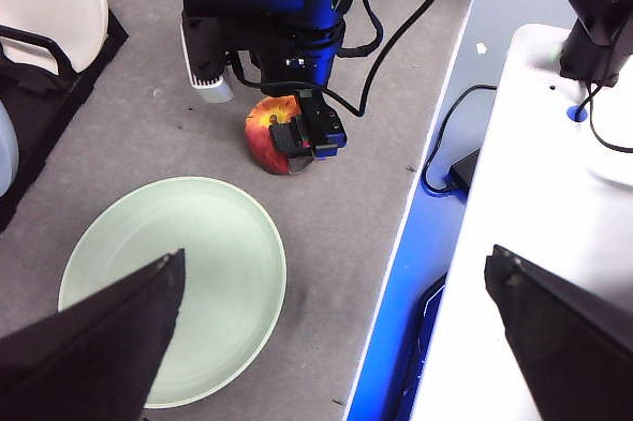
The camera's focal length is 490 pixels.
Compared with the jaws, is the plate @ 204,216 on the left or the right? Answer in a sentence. Horizontally, the plate @ 204,216 is offset from the gripper to the left.
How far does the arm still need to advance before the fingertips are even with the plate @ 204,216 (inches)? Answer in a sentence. Ignoring sideways offset, the plate @ 204,216 is ahead of the fingertips along the approach axis by 12.3 inches.
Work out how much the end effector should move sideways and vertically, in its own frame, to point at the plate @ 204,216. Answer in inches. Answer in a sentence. In the gripper's frame, pointing the fingers straight at the plate @ 204,216 calls for a shift of 5.1 inches left and 5.6 inches down.
